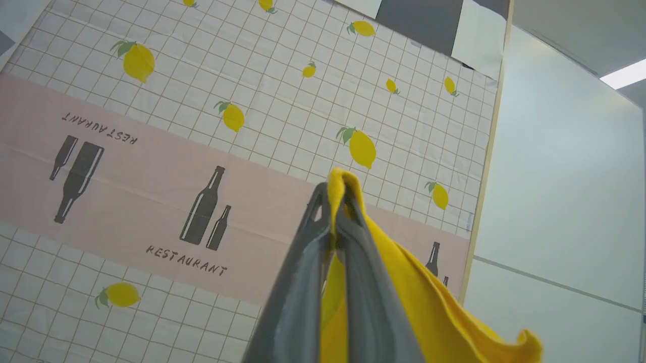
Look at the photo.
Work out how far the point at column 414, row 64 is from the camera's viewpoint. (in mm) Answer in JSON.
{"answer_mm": 763}

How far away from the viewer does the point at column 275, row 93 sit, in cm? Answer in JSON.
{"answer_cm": 63.7}

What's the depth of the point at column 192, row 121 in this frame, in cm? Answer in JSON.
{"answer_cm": 57.7}

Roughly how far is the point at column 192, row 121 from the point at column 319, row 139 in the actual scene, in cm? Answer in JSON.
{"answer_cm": 30.8}

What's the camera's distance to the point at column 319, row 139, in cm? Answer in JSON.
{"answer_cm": 64.9}

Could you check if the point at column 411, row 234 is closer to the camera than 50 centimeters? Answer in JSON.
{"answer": false}

